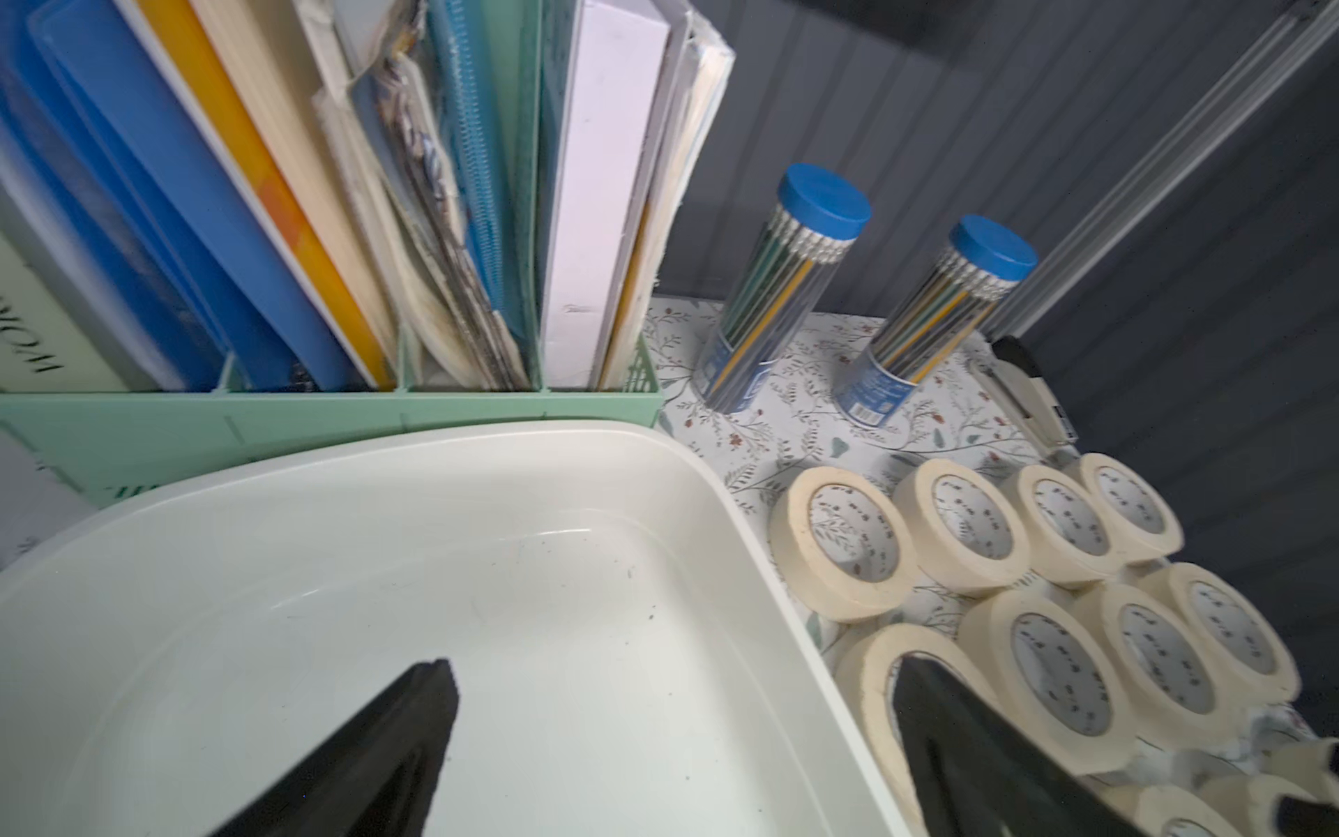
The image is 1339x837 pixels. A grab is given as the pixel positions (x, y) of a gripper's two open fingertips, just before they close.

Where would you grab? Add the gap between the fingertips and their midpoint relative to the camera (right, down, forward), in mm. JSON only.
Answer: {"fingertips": [[759, 478], [821, 536]], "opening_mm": 68, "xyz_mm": [104, 71, 403]}

